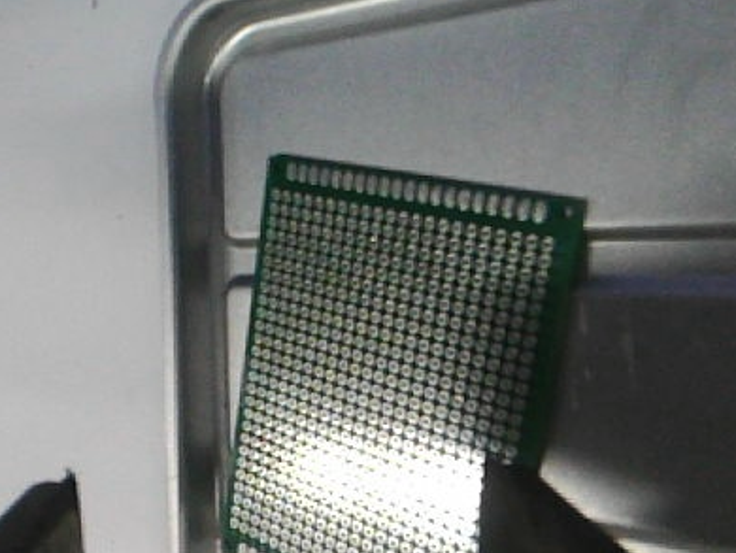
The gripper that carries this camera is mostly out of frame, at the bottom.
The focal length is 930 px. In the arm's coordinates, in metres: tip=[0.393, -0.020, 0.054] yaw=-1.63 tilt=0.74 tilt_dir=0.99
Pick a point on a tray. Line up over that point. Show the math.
Tray: at (646, 46)
Spot straight below the gripper: (460, 477)
Gap right in the picture ≈ 0.030 m
Gap up in the picture ≈ 0.064 m
Picture right, in the arm's axes = (cos(yaw), sin(yaw)) = (cos(-1.63), sin(-1.63)) = (-0.059, -0.998)
Picture up, in the arm's axes = (-sin(yaw), cos(yaw)) = (0.998, -0.059)
Move = gap right * picture right + gap up * picture up = 0.030 * (-0.059, -0.998) + 0.064 * (0.998, -0.059) = (0.062, -0.034) m
Goal = tip + move = (0.393, -0.020) + (0.062, -0.034) = (0.455, -0.054) m
Distance to move = sqrt(0.062^2 + (-0.034)^2) = 0.071 m
Lined up to begin with (within 0.02 m)? 0.071 >= 0.02, so no
